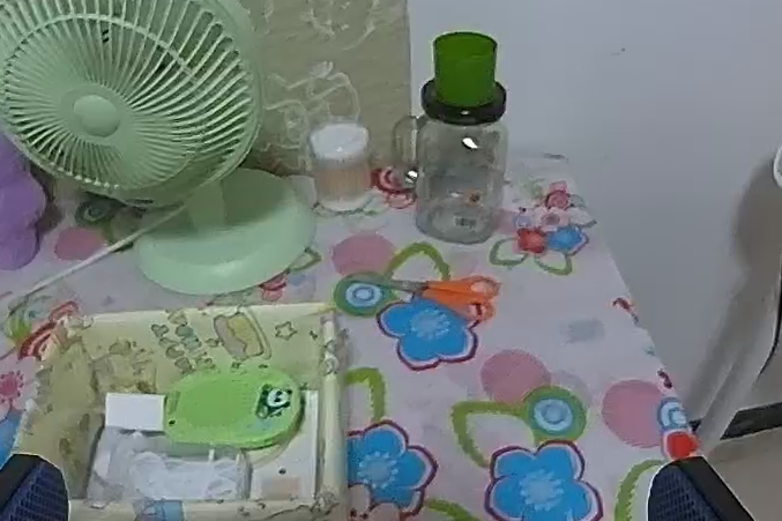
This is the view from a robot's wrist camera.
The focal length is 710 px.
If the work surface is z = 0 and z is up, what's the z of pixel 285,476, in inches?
Its height is 1.1 inches.

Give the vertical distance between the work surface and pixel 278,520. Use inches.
Its height is 3.5 inches.

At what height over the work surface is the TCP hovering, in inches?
The drop is 12.5 inches.

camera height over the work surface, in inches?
It's 17.0 inches up.

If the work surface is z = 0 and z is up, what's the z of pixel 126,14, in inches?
It's 11.1 inches up.

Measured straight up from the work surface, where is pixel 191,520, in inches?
It's 3.7 inches up.

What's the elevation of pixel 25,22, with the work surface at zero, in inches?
It's 11.2 inches up.

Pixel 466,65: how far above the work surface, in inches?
It's 7.0 inches up.

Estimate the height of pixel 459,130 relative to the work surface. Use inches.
It's 4.7 inches up.

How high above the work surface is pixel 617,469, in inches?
It's 0.0 inches up.

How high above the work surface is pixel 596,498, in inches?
Its height is 0.0 inches.

